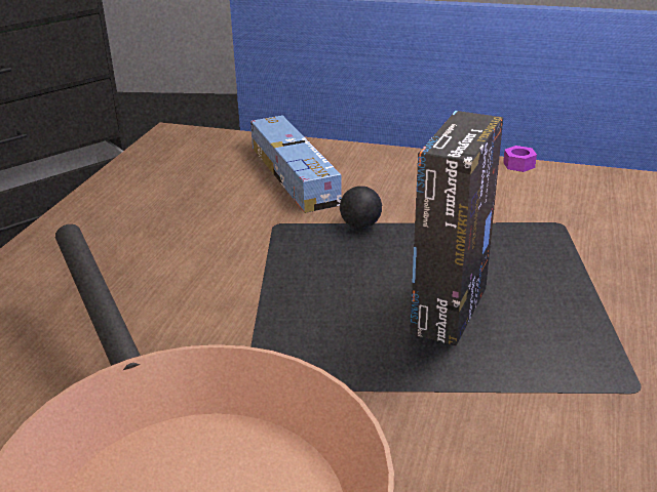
Checking the ball seen at (360,207) against the surface at (217,479), the one with less depth is the surface at (217,479).
From where the picture was taken, the nut seen at (519,158) is about 88.9 cm away.
Compared with the box seen at (454,223), the surface at (7,296) is farther from the lens by 12.6 cm.
Between the surface at (115,99) and the surface at (505,236), the one lying at greater depth is the surface at (115,99).
The estimated depth of the surface at (87,436) from the camera is 52.2 cm.
Between the surface at (487,251) and the surface at (272,25), the one closer to the camera is the surface at (487,251).
